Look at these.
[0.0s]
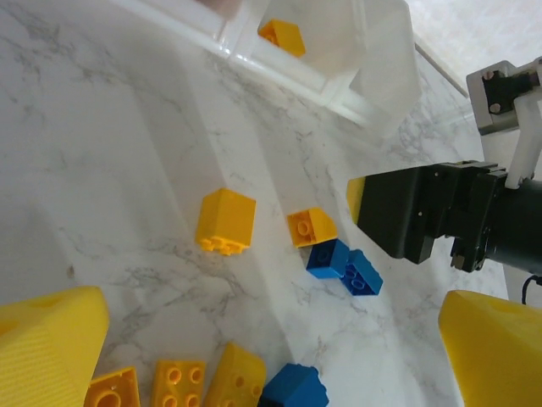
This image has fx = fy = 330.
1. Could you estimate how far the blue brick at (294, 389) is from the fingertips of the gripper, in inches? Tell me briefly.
roughly 7.3 inches
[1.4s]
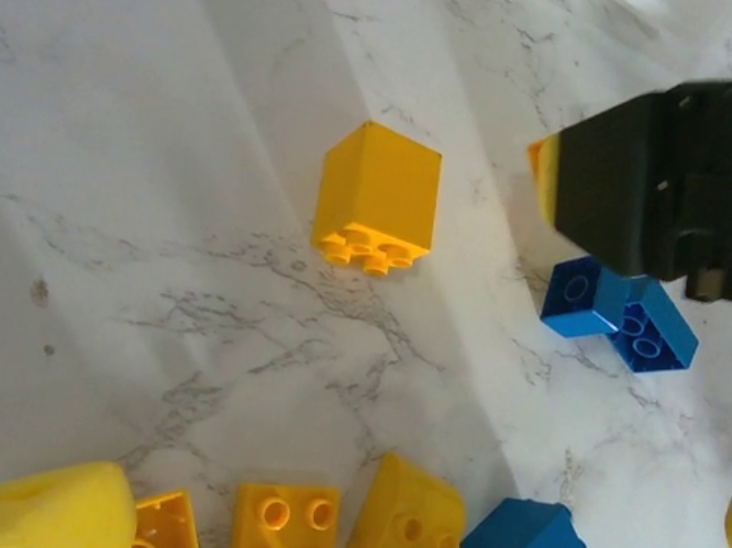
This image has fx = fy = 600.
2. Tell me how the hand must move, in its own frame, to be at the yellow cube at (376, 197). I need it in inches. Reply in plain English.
Estimate: 0.7 inches to the left, 0.4 inches up and 4.7 inches forward.
